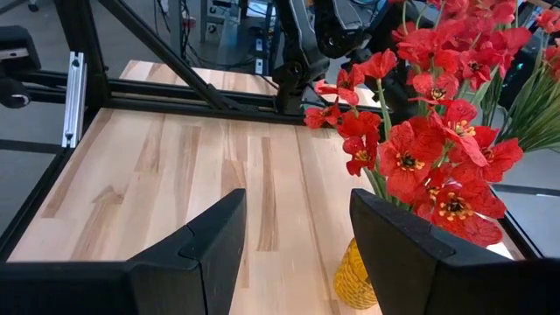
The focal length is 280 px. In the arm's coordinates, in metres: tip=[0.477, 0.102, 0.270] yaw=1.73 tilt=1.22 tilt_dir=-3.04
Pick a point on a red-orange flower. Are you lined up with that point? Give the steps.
Red-orange flower: at (318, 115)
Going straight down, the gripper lands: below the image
Error right in the image ≈ 0.028 m
Error up in the image ≈ 0.128 m
Image right, in the arm's axes = (cos(yaw), sin(yaw)) = (cos(1.73), sin(1.73)) = (-0.159, 0.987)
Image up, in the arm's axes = (-sin(yaw), cos(yaw)) = (-0.987, -0.159)
Move = error right × image right + error up × image up = 0.028 × (-0.159, 0.987) + 0.128 × (-0.987, -0.159) = (-0.131, 0.007) m
New position = tip + move = (0.477, 0.102) + (-0.131, 0.007) = (0.346, 0.109) m
Distance to move = √((-0.131)² + 0.007²) = 0.131 m
Lined up (within 0.02 m)? 0.131 ≥ 0.02, so no
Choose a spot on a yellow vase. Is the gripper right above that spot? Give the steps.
Yellow vase: at (353, 284)
Going straight down, the gripper lands: below the image
Error right in the image ≈ 0.113 m
Error up in the image ≈ 0.079 m
Image right, in the arm's axes = (cos(yaw), sin(yaw)) = (cos(1.73), sin(1.73)) = (-0.159, 0.987)
Image up, in the arm's axes = (-sin(yaw), cos(yaw)) = (-0.987, -0.159)
Move = error right × image right + error up × image up = 0.113 × (-0.159, 0.987) + 0.079 × (-0.987, -0.159) = (-0.096, 0.099) m
New position = tip + move = (0.477, 0.102) + (-0.096, 0.099) = (0.381, 0.201) m
Distance to move = √((-0.096)² + 0.099²) = 0.138 m
Lined up (within 0.02 m)? 0.138 ≥ 0.02, so no
